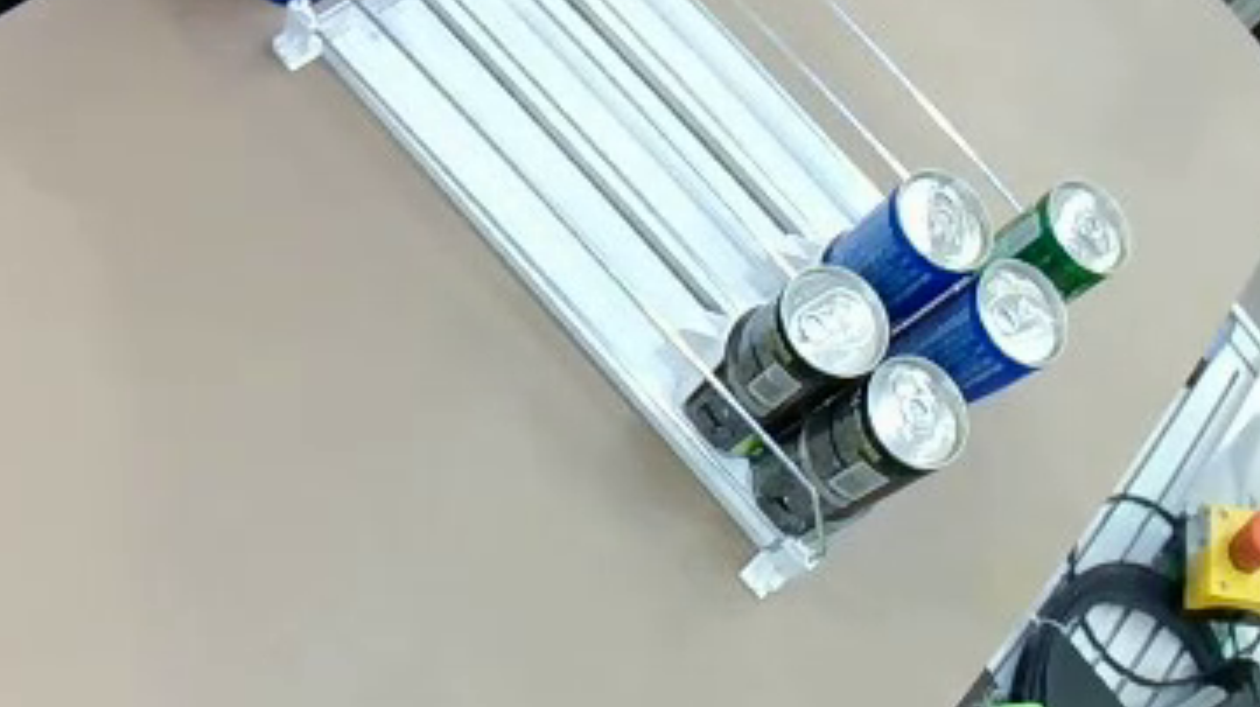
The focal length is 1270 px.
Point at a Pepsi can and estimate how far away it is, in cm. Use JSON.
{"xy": [1002, 323], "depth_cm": 53.9}
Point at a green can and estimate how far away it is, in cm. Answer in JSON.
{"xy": [1072, 236], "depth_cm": 56.9}
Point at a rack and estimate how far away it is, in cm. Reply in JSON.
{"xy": [631, 148], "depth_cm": 67.8}
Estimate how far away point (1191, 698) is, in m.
0.836
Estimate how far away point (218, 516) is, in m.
0.554
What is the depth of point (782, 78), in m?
0.734
